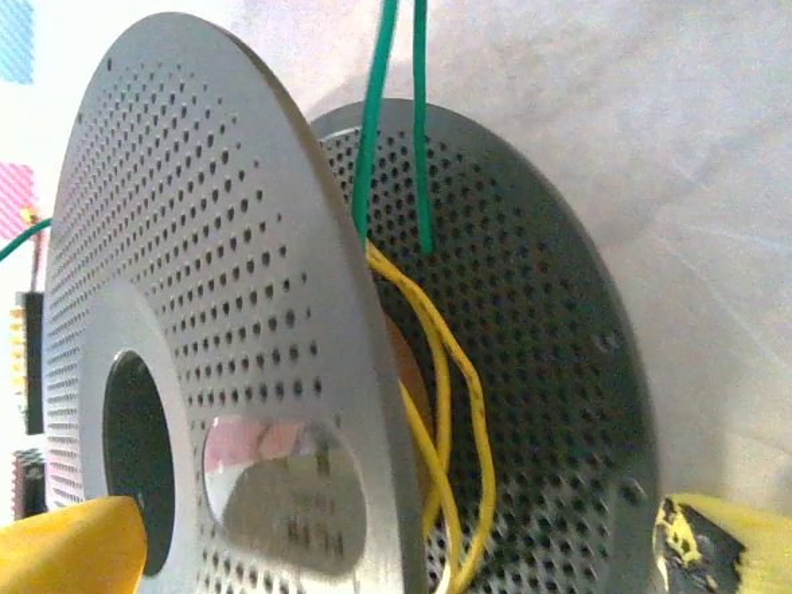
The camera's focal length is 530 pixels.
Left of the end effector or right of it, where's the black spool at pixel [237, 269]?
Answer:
Left.
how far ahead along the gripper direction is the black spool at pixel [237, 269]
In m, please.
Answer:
About 0.009 m.
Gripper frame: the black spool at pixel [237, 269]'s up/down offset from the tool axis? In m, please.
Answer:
Up: 0.044 m.
